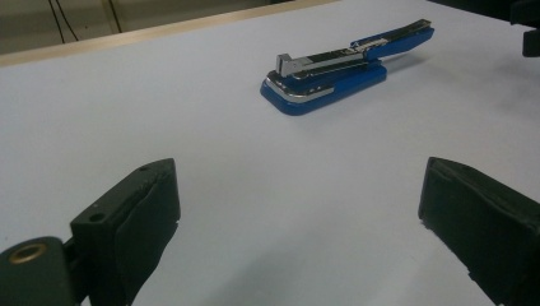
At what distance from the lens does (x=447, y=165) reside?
3.29 inches

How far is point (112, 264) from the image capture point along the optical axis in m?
0.06

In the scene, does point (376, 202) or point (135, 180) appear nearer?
point (135, 180)

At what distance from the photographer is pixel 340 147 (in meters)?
0.21

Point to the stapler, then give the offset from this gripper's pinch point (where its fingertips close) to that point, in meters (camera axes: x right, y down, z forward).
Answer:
(331,79), offset (0.049, -0.078, 0.150)

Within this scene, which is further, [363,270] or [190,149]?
[190,149]

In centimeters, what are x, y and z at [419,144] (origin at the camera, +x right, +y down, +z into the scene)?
(12.0, -0.7, 22.1)

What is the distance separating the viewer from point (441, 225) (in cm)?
8.5

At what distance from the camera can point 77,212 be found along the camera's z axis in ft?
0.54

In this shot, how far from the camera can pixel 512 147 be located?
0.739 feet

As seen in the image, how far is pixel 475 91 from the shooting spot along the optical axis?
287mm

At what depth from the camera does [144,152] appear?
202 millimetres

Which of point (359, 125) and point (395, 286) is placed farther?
point (359, 125)

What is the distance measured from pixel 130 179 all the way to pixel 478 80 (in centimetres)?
36.3

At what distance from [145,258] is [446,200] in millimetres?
87

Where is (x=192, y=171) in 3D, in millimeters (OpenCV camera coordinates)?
(-54, 13, 192)

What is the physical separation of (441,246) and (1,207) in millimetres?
261

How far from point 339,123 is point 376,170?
0.06 m
